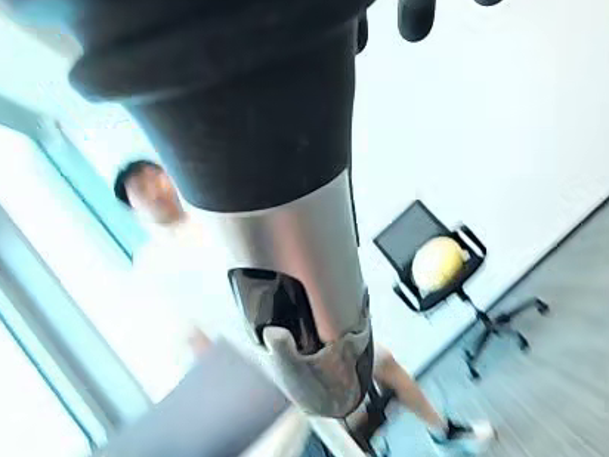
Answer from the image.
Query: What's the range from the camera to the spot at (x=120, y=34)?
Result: 4.6 centimetres
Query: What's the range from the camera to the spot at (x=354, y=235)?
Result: 9.5 centimetres
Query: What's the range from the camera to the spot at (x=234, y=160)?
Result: 7.6 centimetres
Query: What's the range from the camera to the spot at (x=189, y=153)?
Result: 7.7 centimetres
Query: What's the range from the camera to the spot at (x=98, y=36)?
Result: 4.7 centimetres
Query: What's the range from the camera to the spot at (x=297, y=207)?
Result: 8.3 centimetres
